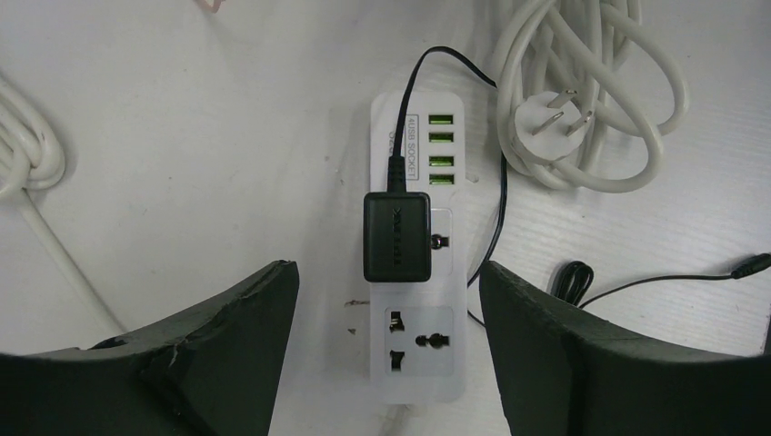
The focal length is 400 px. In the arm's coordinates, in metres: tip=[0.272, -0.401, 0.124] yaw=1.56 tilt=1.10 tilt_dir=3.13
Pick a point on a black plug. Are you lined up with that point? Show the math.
Black plug: at (396, 236)
Where the gripper would land if lowered straight down: (387, 271)
Gap right in the image: about 0.004 m
Gap up in the image: about 0.013 m
Image right, in the arm's axes = (cos(yaw), sin(yaw)) = (cos(1.56), sin(1.56)) = (0.011, 1.000)
Image up, in the arm's axes = (-sin(yaw), cos(yaw)) = (-1.000, 0.011)
Move = gap right * image right + gap up * image up = 0.004 * (0.011, 1.000) + 0.013 * (-1.000, 0.011) = (-0.013, 0.004) m
Goal = tip + move = (0.272, -0.401) + (-0.013, 0.004) = (0.259, -0.397) m
Length of the move = sqrt((-0.013)^2 + 0.004^2) = 0.014 m
Lined up (within 0.02 m)? 0.014 < 0.02, so yes
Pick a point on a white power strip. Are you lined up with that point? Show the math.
White power strip: at (452, 304)
Where the gripper would land if lowered straight down: (387, 271)
Gap right in the image: about 0.031 m
Gap up in the image: about -0.012 m
Image right, in the arm's axes = (cos(yaw), sin(yaw)) = (cos(1.56), sin(1.56)) = (0.011, 1.000)
Image up, in the arm's axes = (-sin(yaw), cos(yaw)) = (-1.000, 0.011)
Move = gap right * image right + gap up * image up = 0.031 * (0.011, 1.000) + (-0.012) * (-1.000, 0.011) = (0.012, 0.031) m
Goal = tip + move = (0.272, -0.401) + (0.012, 0.031) = (0.284, -0.370) m
Length of the move = sqrt(0.012^2 + 0.031^2) = 0.033 m
Lined up (within 0.02 m)? 0.033 >= 0.02, so no
